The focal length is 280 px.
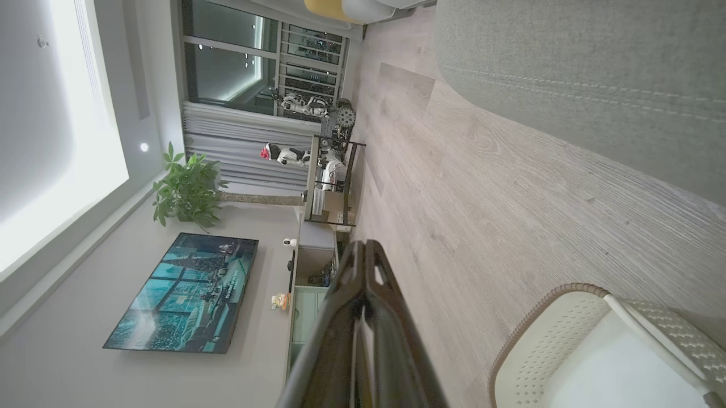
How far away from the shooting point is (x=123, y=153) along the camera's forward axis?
3.048 metres

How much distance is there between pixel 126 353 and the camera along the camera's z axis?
5.938 feet

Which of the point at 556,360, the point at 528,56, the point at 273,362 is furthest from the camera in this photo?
the point at 273,362

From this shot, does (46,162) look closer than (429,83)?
No

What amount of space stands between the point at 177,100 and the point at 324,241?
2.609 m

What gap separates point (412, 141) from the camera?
1.395m

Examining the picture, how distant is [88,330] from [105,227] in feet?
4.094

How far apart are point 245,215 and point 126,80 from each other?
191.6cm

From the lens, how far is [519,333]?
450mm

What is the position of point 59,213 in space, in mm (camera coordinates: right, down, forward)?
(-2796, 81, 2525)

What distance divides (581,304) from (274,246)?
8.699ft

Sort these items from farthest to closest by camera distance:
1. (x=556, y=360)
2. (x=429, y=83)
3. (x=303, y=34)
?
(x=303, y=34), (x=429, y=83), (x=556, y=360)

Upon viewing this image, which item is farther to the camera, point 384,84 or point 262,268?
point 262,268

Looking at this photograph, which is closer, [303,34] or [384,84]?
[384,84]

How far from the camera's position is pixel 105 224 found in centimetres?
280.5

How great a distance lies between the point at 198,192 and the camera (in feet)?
9.665

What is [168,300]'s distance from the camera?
2.106 meters

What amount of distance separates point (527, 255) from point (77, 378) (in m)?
2.556

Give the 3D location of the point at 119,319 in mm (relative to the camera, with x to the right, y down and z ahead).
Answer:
(-1771, 842, 2020)

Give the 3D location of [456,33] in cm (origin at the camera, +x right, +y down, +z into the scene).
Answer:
(14.4, -26.0, 42.7)

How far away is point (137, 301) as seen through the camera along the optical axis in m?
2.068

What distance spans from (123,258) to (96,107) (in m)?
1.557

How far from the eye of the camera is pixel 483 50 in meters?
0.379
